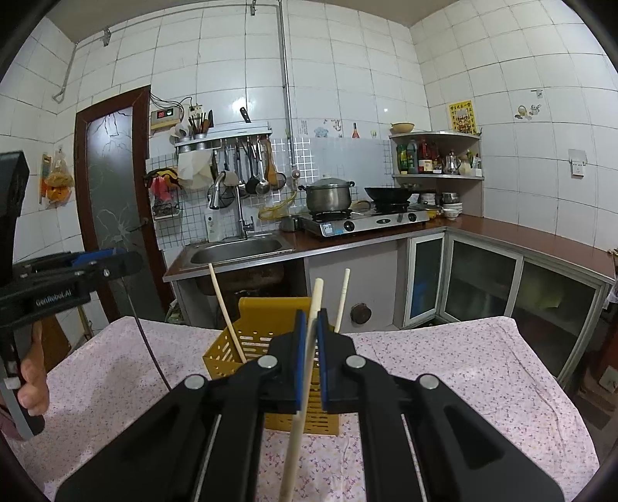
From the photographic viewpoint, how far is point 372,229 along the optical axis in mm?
1220

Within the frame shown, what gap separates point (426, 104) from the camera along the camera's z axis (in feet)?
5.531

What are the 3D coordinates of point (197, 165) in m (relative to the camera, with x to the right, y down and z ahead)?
(-0.616, -0.483, 1.138)

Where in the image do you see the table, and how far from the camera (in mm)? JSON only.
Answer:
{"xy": [463, 366], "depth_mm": 299}

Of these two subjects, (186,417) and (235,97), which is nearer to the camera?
(186,417)

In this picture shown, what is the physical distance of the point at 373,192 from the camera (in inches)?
54.11

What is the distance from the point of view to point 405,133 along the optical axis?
4.967 ft

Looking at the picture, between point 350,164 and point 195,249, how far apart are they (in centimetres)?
117.8

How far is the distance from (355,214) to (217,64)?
136.2cm

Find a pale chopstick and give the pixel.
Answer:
(304,370)

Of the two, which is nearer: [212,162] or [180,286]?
[180,286]

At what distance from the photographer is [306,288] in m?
1.085

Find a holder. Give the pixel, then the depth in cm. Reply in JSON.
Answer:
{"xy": [270, 315], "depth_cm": 28.6}

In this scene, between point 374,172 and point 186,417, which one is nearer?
point 186,417

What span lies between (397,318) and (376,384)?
147.6 centimetres

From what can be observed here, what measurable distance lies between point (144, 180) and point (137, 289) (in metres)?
0.764

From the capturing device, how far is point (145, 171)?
45.91 inches

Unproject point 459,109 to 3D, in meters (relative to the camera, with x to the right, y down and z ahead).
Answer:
(1.225, -1.178, 1.389)

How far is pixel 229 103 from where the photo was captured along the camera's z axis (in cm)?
123.1

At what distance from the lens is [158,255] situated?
132.8 centimetres
